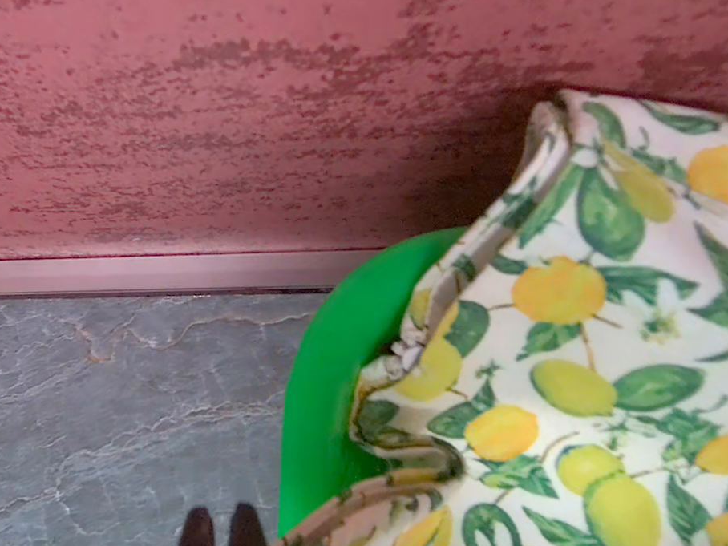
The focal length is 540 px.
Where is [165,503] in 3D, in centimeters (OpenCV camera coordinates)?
(-9.0, 9.9, 23.8)

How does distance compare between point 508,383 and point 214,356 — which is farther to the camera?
point 214,356

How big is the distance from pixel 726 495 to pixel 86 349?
0.257 meters

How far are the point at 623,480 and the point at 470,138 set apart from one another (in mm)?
123

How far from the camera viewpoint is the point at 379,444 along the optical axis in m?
0.187

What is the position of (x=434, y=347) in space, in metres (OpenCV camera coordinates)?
(0.019, 0.022, 0.186)

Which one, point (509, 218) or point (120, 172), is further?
point (120, 172)

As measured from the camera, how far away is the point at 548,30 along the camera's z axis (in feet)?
0.611

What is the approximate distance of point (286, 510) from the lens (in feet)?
0.525

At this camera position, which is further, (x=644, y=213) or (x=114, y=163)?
(x=114, y=163)

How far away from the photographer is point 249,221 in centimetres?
27.1

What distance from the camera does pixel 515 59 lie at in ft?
0.641

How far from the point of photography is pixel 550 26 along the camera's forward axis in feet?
0.608

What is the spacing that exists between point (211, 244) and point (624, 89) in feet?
0.616

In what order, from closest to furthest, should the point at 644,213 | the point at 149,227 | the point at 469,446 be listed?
the point at 644,213 → the point at 469,446 → the point at 149,227

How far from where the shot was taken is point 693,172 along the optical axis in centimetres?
19.0

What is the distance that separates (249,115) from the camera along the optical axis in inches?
7.78

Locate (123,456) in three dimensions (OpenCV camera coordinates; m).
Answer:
(-0.114, 0.082, 0.242)

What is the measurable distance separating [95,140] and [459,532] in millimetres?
192

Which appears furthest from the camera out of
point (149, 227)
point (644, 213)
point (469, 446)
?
point (149, 227)

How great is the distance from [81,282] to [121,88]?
0.448ft

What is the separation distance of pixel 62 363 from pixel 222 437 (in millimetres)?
90

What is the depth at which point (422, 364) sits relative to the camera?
186 mm
